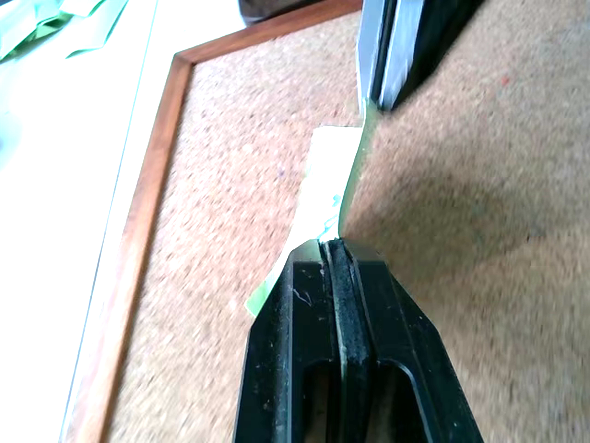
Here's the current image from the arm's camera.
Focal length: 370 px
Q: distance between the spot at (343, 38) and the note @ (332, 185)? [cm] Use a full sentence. The spot at (343, 38) and the note @ (332, 185) are 10.4 centimetres apart.
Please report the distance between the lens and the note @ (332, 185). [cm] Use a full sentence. Relative to the camera, the note @ (332, 185) sits at a depth of 15.6 centimetres.
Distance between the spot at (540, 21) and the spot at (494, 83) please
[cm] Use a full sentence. The 3D distance between the spot at (540, 21) and the spot at (494, 83) comes to 4.2 centimetres.
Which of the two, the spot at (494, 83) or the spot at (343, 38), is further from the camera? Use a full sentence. Between the spot at (494, 83) and the spot at (343, 38), the object deeper in the scene is the spot at (343, 38).
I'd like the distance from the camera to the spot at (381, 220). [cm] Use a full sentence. By my estimate, the spot at (381, 220) is 14.2 centimetres from the camera.
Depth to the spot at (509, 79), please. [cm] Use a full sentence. The range from the camera to the spot at (509, 79) is 15.4 centimetres.
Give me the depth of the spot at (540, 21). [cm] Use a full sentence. In this image, the depth of the spot at (540, 21) is roughly 16.3 centimetres.
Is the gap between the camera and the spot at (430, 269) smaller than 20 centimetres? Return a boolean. True
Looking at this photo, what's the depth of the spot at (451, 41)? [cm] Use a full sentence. The estimated depth of the spot at (451, 41) from the camera is 9.3 centimetres.
